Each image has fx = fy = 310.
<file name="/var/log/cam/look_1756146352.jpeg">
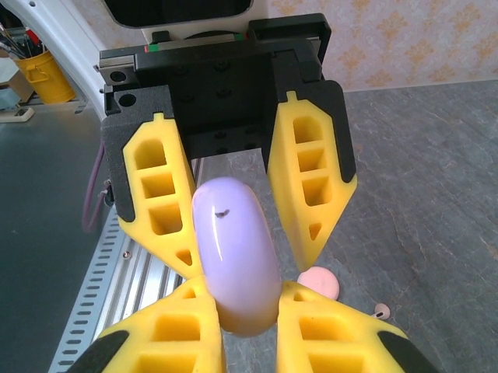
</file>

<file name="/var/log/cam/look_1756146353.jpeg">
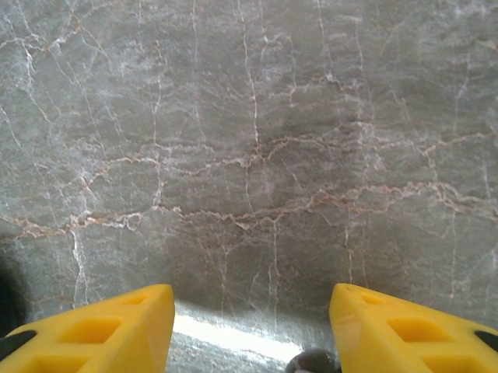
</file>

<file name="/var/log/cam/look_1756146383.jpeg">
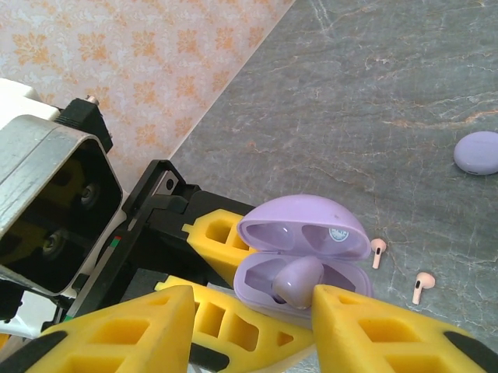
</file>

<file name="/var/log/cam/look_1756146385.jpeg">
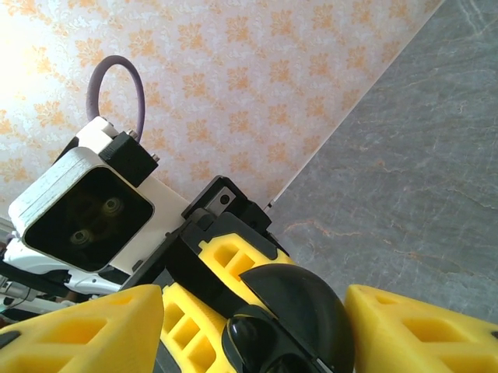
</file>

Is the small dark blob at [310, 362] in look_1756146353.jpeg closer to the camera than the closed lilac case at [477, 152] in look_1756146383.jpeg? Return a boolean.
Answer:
True
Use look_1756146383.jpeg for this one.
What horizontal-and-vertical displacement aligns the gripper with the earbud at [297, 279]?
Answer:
1.4 cm right; 0.1 cm up
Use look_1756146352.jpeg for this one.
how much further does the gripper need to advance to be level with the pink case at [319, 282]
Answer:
Approximately 20.1 cm
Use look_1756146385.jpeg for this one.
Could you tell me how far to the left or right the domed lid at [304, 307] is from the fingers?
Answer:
1.4 cm right
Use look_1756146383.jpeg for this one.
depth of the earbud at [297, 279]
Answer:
Approximately 9.9 cm
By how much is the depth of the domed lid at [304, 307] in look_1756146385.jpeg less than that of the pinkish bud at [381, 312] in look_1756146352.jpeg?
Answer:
24.9 cm
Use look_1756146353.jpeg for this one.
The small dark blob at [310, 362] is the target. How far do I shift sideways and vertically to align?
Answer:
1.8 cm right; 2.1 cm down
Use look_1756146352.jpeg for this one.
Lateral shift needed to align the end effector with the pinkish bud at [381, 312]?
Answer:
14.2 cm right
